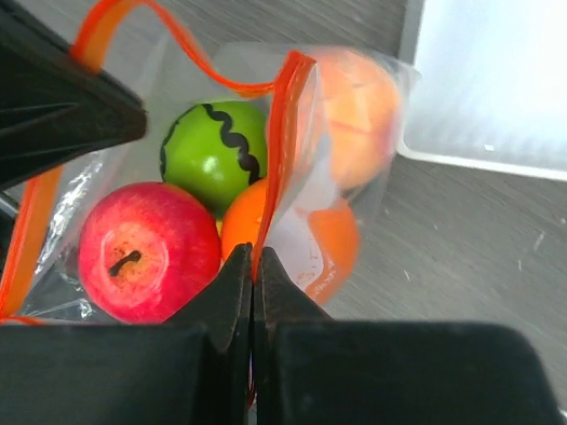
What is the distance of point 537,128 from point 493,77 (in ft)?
0.19

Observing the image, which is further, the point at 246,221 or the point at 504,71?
the point at 504,71

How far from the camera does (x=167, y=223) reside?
0.21m

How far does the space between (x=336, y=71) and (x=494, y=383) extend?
0.707ft

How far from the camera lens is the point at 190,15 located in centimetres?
40.3

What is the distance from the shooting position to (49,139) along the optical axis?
157mm

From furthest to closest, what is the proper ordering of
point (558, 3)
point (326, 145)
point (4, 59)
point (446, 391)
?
point (558, 3)
point (326, 145)
point (4, 59)
point (446, 391)

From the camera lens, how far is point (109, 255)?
206mm

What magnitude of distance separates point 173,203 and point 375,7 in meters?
0.28

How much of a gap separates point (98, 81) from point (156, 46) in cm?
28.7

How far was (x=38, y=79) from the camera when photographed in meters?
0.14

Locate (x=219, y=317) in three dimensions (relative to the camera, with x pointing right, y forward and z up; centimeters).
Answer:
(-1.3, 8.3, -2.1)

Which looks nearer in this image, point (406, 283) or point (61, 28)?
point (406, 283)

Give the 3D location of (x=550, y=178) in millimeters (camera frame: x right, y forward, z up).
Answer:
(227, 371, 29)

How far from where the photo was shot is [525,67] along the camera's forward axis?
0.36m

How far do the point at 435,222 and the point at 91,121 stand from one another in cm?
31.2

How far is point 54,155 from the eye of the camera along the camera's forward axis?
0.16 m

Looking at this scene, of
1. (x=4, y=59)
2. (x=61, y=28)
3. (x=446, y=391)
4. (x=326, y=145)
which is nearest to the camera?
(x=446, y=391)

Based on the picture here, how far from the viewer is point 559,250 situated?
375mm

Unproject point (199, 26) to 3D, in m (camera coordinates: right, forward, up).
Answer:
(-0.082, 0.402, 0.181)

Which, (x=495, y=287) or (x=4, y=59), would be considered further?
(x=495, y=287)

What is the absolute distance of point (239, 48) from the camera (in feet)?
1.30

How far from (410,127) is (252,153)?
18.7cm
